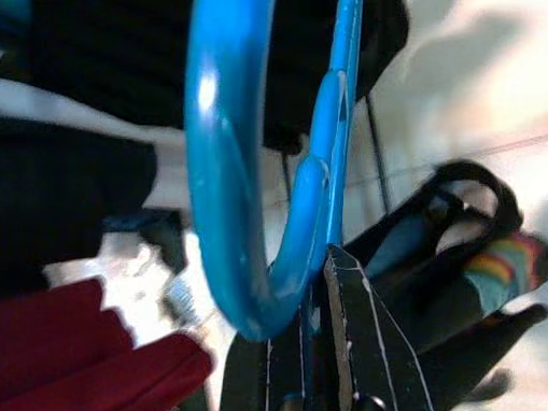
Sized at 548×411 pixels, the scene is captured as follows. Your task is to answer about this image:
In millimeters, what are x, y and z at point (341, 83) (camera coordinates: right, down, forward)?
(20, -37, 132)

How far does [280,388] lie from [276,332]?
12 millimetres

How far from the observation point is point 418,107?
83.4 centimetres

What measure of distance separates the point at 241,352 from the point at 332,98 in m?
0.081

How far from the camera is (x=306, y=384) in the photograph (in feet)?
0.234

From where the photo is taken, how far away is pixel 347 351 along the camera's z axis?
0.227ft

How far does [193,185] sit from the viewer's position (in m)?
0.055

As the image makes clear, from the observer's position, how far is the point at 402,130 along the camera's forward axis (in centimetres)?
84.5

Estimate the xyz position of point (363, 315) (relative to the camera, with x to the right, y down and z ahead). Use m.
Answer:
(0.016, 0.019, 0.076)

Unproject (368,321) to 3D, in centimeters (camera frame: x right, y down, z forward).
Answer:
(1.6, 2.0, 7.5)

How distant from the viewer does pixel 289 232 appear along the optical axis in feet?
0.270

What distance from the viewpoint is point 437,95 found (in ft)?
2.712

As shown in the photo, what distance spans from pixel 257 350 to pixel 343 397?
0.050 feet

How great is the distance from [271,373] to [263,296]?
0.060 feet

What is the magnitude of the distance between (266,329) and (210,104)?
0.101ft

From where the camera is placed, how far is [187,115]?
2.15 inches

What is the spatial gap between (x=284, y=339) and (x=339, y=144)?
68 mm

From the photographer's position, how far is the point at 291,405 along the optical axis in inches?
2.69
